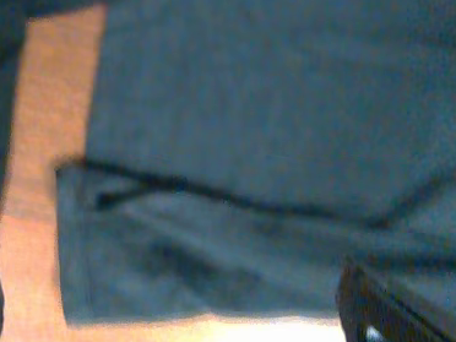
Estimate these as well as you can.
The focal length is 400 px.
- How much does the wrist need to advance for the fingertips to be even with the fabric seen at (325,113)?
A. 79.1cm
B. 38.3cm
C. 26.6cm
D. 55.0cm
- C
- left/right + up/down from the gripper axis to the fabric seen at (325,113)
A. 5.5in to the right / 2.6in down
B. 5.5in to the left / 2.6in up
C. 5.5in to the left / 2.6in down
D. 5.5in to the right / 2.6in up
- A
